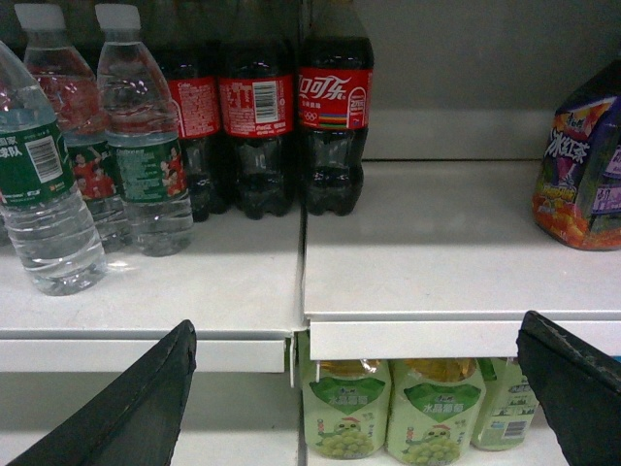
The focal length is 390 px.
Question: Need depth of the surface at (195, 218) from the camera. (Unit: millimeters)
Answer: About 433 mm.

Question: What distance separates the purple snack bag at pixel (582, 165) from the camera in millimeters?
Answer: About 355 mm.

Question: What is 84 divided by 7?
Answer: 84 divided by 7 is 12.

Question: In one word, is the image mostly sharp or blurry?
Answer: Sharp

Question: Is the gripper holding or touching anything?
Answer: No, the gripper's jaws are open and there is nothing between them.

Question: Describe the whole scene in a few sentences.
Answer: The photo shows pale store-style shelves stocked with drinks and snacks. Clear water bottles and dark cola bottles with red labels stand on the left of the upper shelf, and a purple and orange snack bag is at the right edge. Green packages with pictures of grapes sit on the lower level, and two dark gripper jaws reach in from the bottom corners.

